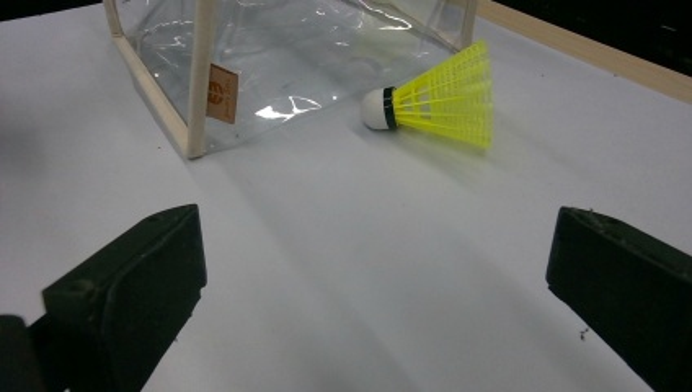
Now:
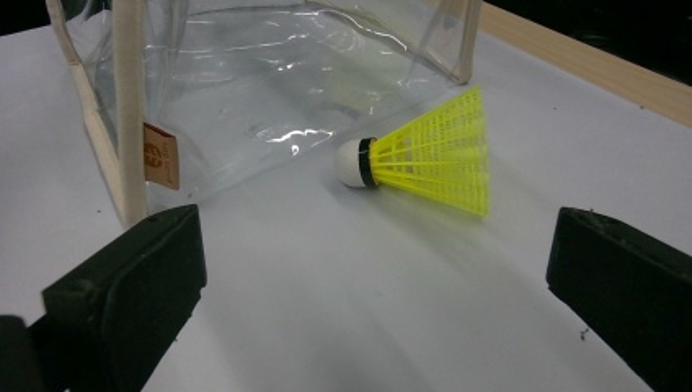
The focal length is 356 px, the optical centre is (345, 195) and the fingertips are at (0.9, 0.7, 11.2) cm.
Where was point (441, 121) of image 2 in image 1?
[453, 66]
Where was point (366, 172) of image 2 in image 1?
[389, 113]
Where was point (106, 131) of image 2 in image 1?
[158, 86]
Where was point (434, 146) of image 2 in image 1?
[448, 85]
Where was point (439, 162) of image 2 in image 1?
[452, 97]
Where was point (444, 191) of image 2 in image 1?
[455, 124]
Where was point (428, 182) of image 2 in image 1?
[441, 117]
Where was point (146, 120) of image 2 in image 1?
[213, 61]
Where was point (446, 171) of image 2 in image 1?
[456, 106]
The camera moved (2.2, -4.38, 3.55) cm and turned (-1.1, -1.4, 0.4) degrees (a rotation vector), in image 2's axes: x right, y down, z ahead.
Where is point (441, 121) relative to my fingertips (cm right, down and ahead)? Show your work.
Match in image 1: (453, 66)
Lens distortion: small
With the camera's turn undone = (453, 66) rotated by (1.1, 1.4, -0.4) degrees = (462, 56)
Parallax in y = 56 - 121 = -65 px
Pixels from centre = 56 - 195 = -139 px
Depth = (focal length * move down - pixels from centre * move ahead) / parallax = (356 * (-4.38) - (-139) * 3.55) / (-65) = (-1559.28 - (-493.45)) / (-65) = -1065.83 / (-65) = 16.4 cm
Right of the camera = (x - centre x) * depth / focal length = (441 - 345) * 16.4 / 356 = 4.4 cm
Down from the camera = (y - centre y) * depth / focal length = (121 - 195) * 16.4 / 356 = -3.4 cm
Offset = (right, down, depth) - fingertips = (4.4, -3.4, 16.4) - (0.9, 0.7, 11.2) = (3.5, -4.1, 5.2) cm
Between the fingers? no
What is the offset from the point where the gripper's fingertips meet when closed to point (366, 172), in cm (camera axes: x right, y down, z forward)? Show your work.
Match in image 1: (389, 113)
Lens distortion: small
With the camera's turn undone = (389, 113) rotated by (1.1, 1.4, -0.4) degrees = (397, 105)
Parallax in y = 105 - 172 = -67 px
Pixels from centre = 105 - 195 = -90 px
Depth = (focal length * move down - pixels from centre * move ahead) / parallax = (356 * (-4.38) - (-90) * 3.55) / (-67) = (-1559.28 - (-319.5)) / (-67) = -1239.78 / (-67) = 18.5 cm
Right of the camera = (x - centre x) * depth / focal length = (366 - 345) * 18.5 / 356 = 1.1 cm
Down from the camera = (y - centre y) * depth / focal length = (172 - 195) * 18.5 / 356 = -1.2 cm
Offset = (right, down, depth) - fingertips = (1.1, -1.2, 18.5) - (0.9, 0.7, 11.2) = (0.2, -1.9, 7.3) cm
Between the fingers? no
